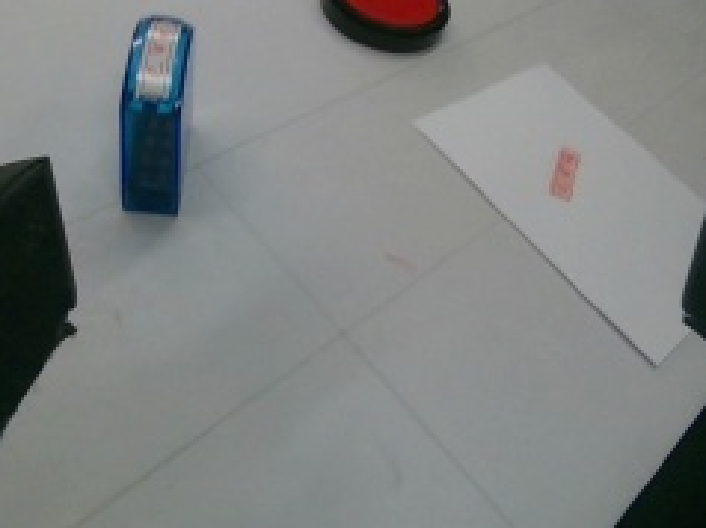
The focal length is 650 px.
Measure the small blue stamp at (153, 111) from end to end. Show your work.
True span ≈ 6.9 cm
Endpoints: (146, 210), (160, 15)
Apparent span = √((160 - 146)² + (210 - 15)²) = 196 px
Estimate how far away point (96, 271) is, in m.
0.224
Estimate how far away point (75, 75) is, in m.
0.274
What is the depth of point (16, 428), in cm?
18.9
